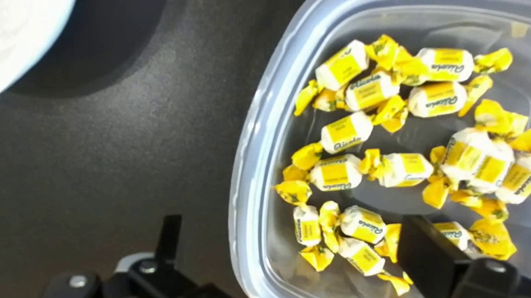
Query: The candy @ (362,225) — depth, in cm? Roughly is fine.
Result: about 22 cm
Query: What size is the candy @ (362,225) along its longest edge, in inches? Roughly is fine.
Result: about 1 in
